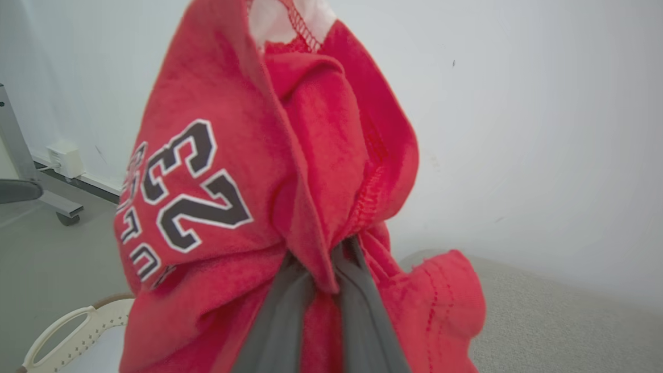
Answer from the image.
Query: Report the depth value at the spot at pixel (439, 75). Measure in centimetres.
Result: Maybe 45.7 centimetres.
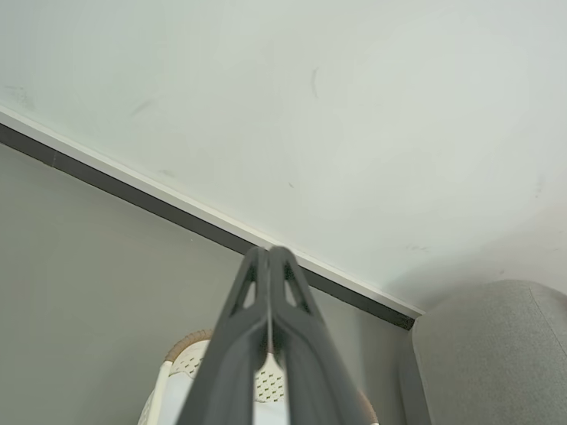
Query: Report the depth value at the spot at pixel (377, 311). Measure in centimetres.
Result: Maybe 89.2 centimetres.
